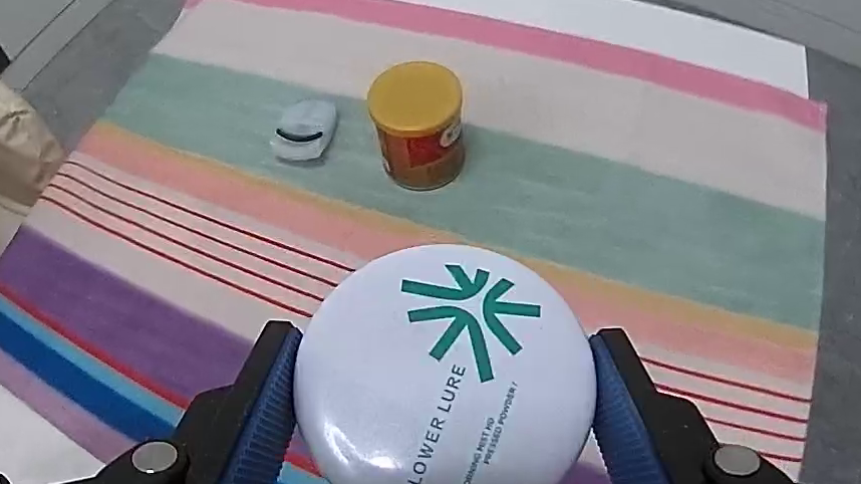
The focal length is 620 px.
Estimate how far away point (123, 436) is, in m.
0.312
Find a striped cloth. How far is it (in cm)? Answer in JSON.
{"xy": [661, 187], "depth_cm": 38.6}
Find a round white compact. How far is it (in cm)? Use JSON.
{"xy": [444, 369], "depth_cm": 10.5}
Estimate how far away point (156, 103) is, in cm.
47.0
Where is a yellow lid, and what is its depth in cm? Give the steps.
Position in the image: (410, 96)
Edges: (367, 99), (461, 99)
Apparent size = 461 − 367 = 94 px
True size ≈ 5.6 cm
Distance = focal length × true size / apparent size = 620 × 5.6 / 94 = 36.9 cm
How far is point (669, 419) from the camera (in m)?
0.084
